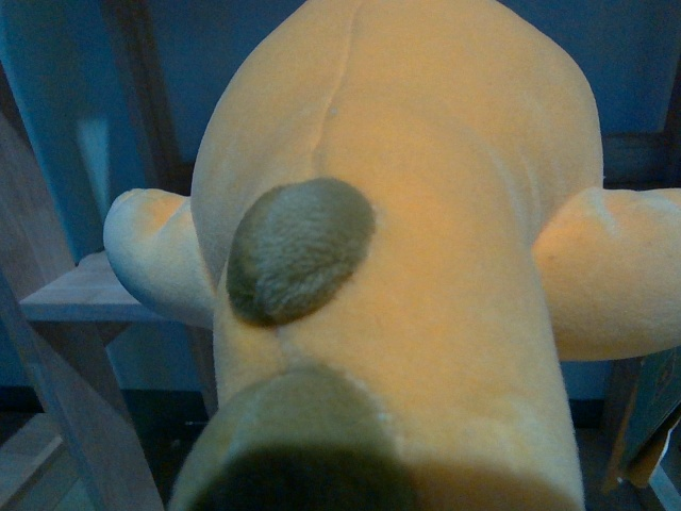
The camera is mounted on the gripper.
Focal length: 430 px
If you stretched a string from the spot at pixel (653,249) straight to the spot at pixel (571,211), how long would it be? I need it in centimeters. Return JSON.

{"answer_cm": 1.8}

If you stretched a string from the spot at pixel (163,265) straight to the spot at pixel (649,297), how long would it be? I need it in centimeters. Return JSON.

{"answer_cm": 12.1}

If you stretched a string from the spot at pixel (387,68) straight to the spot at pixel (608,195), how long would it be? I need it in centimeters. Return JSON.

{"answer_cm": 6.1}

